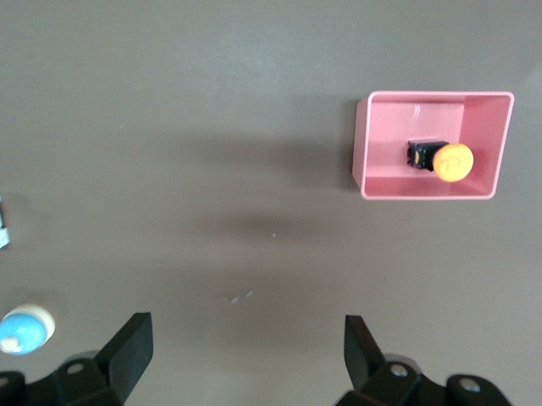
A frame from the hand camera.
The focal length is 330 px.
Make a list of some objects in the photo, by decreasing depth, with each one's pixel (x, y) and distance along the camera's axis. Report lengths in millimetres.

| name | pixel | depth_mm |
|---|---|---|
| light blue object | [24, 330] | 428 |
| pink plastic bin | [385, 122] | 389 |
| yellow and black toy | [453, 161] | 323 |

